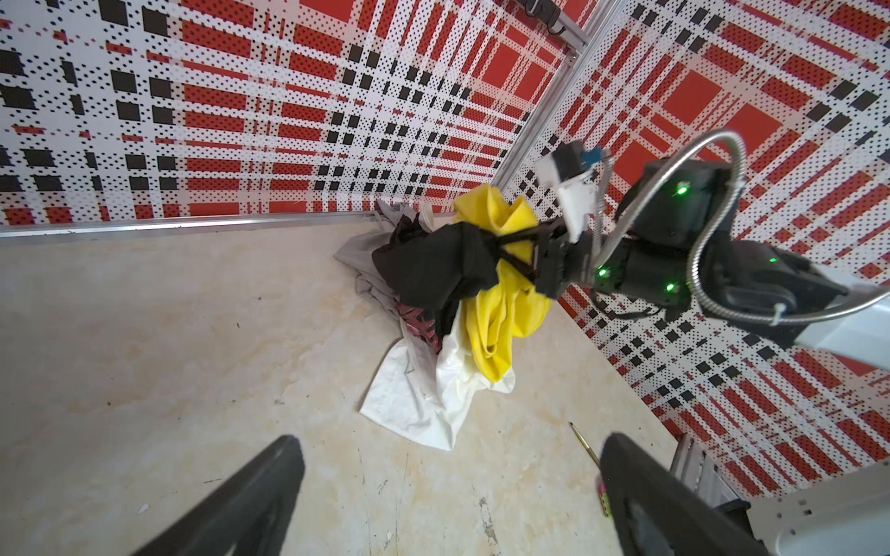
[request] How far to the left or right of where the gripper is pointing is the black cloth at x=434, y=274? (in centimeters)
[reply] 1.7 cm to the left
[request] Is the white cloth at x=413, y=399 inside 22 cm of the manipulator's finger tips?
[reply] no
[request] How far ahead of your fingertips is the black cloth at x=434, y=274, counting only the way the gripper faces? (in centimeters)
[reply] 32.4 cm
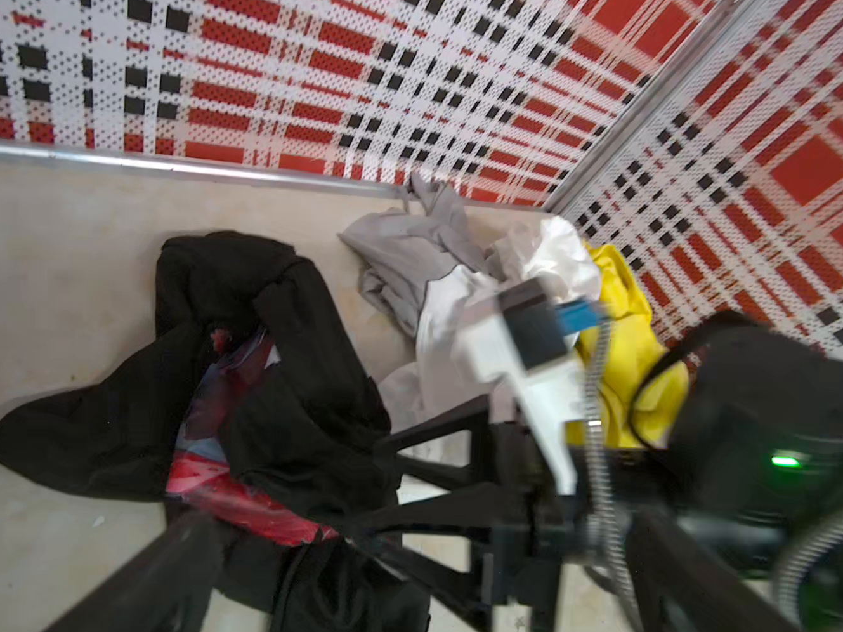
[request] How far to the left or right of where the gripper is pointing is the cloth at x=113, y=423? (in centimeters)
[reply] 21.9 cm to the left
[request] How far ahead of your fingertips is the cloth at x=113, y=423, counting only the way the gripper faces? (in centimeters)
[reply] 17.7 cm
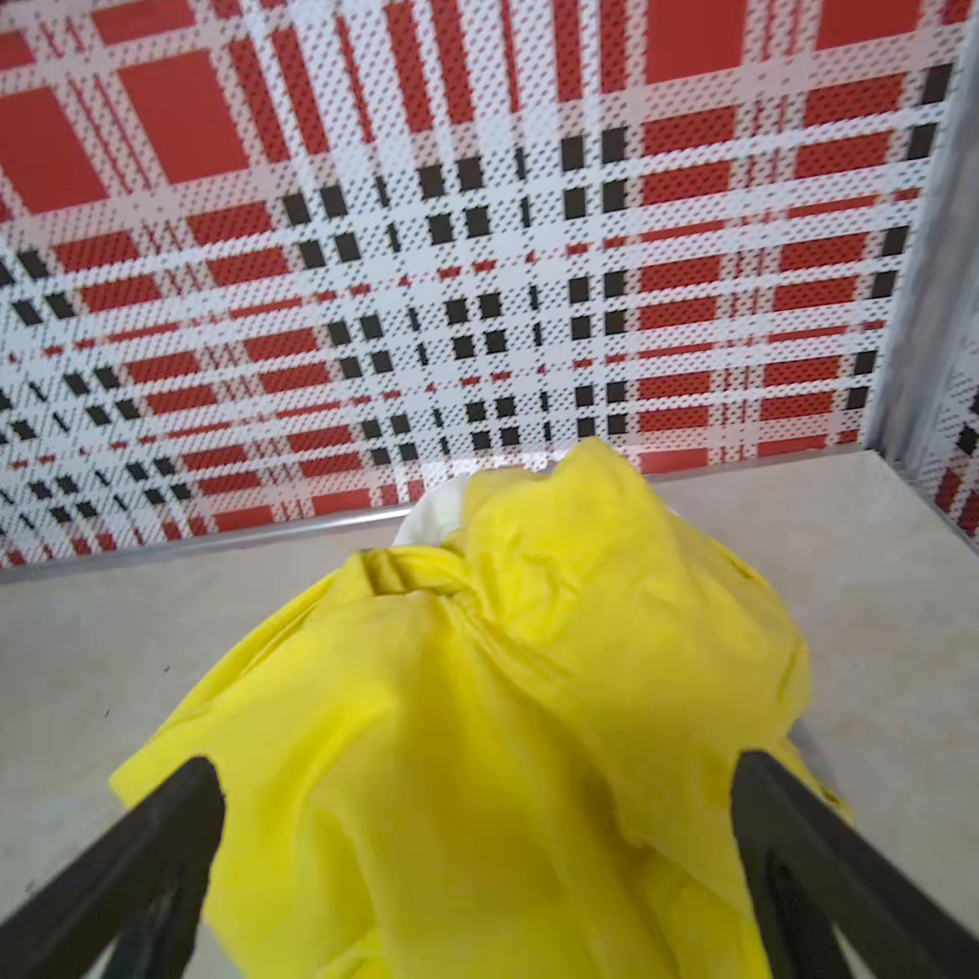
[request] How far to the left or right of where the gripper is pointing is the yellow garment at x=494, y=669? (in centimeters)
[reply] 0.7 cm to the right
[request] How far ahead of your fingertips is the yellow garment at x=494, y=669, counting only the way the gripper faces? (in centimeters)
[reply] 10.0 cm
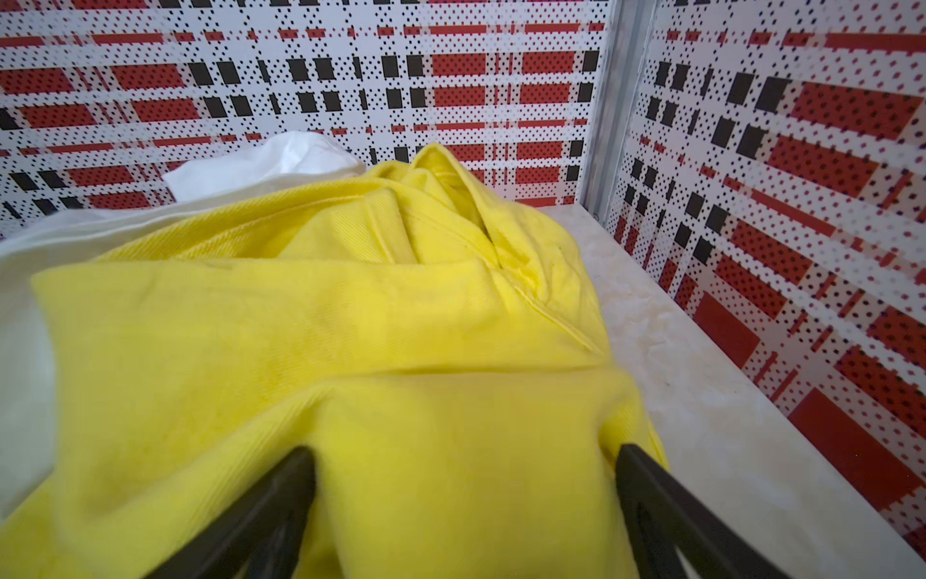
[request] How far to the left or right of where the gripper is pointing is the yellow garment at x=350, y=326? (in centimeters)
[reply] 4.0 cm to the left
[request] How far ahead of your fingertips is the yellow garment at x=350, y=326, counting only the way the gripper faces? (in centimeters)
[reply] 3.5 cm
